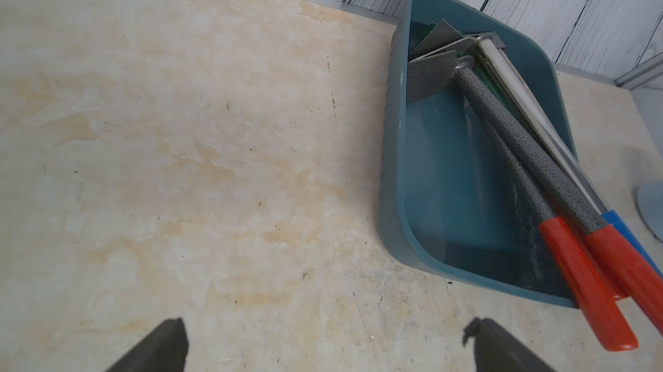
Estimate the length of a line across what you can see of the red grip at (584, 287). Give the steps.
Real size ≈ 2.8 cm
Edge pixels: (573, 293), (602, 278)
Size in pixels = √((602 - 573)² + (293 - 278)²) = 33 px
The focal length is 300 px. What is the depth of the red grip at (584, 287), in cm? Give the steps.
Distance = focal length · real size / size in pixels = 300 · 2.8 / 33 = 25.5 cm
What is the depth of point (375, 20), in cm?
44.3
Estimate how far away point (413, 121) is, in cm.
38.7
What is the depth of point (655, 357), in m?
0.383
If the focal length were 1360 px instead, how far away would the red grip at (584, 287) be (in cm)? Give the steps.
Distance = focal length · real size / size in pixels = 1360 · 2.8 / 33 = 115.4 cm
